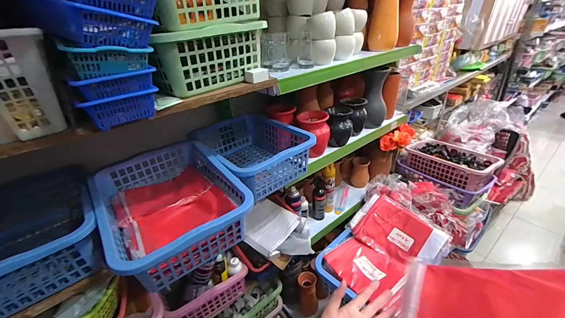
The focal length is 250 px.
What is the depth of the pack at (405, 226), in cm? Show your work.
Endpoints: (358, 210), (440, 260)
Actual size ≈ 34.9 cm
Size in pixels = √((440 - 358)² + (260 - 210)²) = 96 px
Depth = focal length · actual size / size in pixels = 250 · 34.9 / 96 = 90.9 cm
